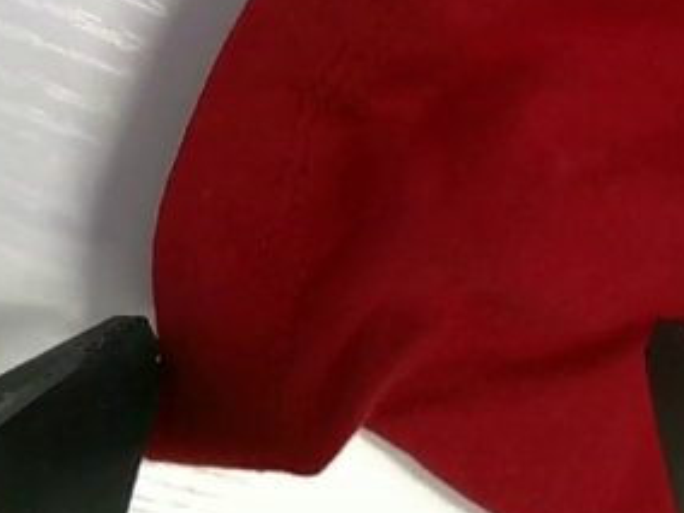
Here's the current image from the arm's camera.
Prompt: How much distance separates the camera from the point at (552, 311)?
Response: 196 millimeters

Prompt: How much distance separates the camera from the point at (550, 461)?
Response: 216 millimeters

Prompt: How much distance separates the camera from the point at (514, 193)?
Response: 179 millimeters

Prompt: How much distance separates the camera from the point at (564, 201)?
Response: 186 millimeters

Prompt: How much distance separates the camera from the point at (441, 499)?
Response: 212 millimeters

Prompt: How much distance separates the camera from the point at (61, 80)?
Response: 152 millimeters

